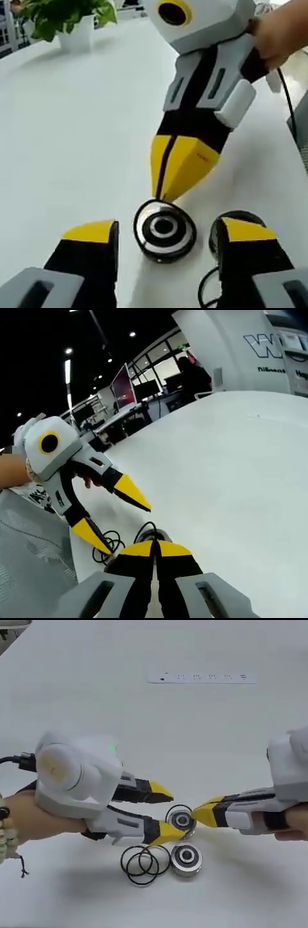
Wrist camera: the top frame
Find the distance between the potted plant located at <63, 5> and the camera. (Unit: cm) I'd estimate 58.0 cm.
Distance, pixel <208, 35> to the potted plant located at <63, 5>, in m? My estimate is 0.678 m.
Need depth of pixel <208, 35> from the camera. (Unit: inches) That's 5.9 in.
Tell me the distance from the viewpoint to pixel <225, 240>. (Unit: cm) I'd say 9.0 cm.
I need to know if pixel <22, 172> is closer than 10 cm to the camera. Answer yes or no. No.
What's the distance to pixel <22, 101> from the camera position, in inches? 15.9 in or so.
